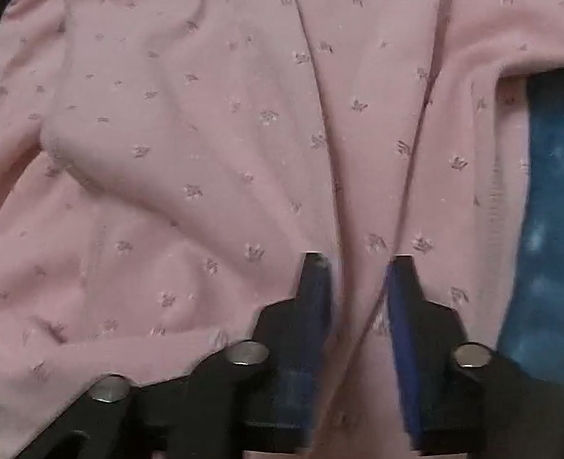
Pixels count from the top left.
Which is more close to camera, pixel x=219, y=344 or pixel x=6, y=350?

pixel x=219, y=344

What's the camera depth reading for pixel x=47, y=214 in cm? No need to be exact. Number only.

18

Could you estimate how far pixel x=38, y=355 is from the camera in cm? No need to be exact. Number only.

16

